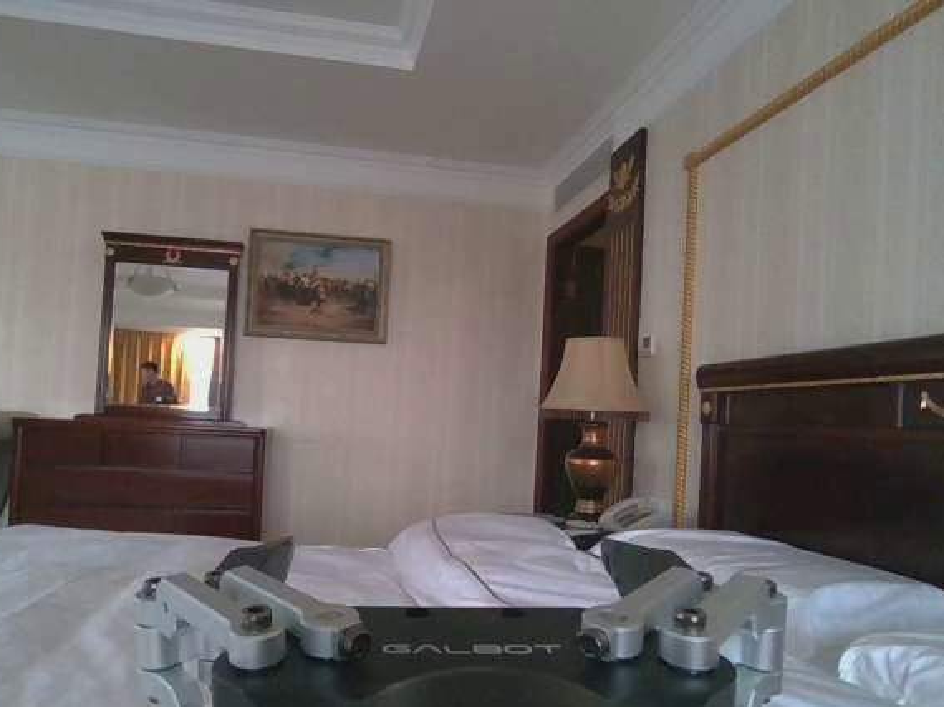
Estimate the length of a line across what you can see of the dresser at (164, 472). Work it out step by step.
Actual size ≈ 115.7 cm
Edge pixels: (14, 463), (262, 479)
Size in the image = √((262 − 14)² + (479 − 463)²) = 249 px
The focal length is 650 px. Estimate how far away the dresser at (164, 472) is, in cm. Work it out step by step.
Distance from the camera = focal length × actual size / size in the image = 650 × 115.7 / 249 = 302.0 cm
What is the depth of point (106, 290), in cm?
352.1
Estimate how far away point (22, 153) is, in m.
3.510
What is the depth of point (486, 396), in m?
3.908
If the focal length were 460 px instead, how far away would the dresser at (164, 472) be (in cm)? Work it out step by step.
Distance from the camera = focal length × actual size / size in the image = 460 × 115.7 / 249 = 213.7 cm
